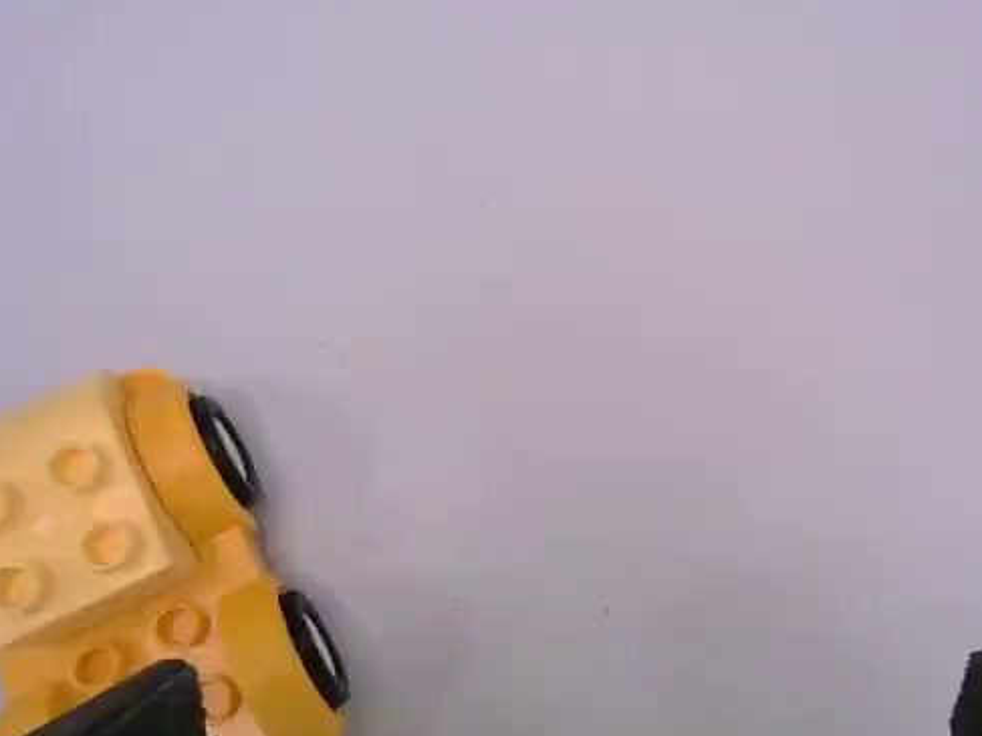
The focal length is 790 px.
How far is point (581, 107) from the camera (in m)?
0.23
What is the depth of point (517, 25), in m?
0.23
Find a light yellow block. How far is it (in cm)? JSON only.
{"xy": [59, 531], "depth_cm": 14.4}
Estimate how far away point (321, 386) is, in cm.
19.6
